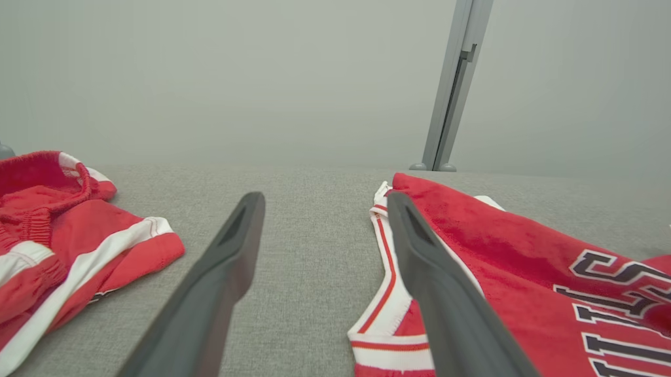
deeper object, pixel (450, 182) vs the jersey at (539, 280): Pixel (450, 182)
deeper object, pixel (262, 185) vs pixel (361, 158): Pixel (361, 158)
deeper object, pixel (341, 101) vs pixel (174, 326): Pixel (341, 101)
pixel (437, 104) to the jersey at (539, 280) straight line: 49.7 centimeters
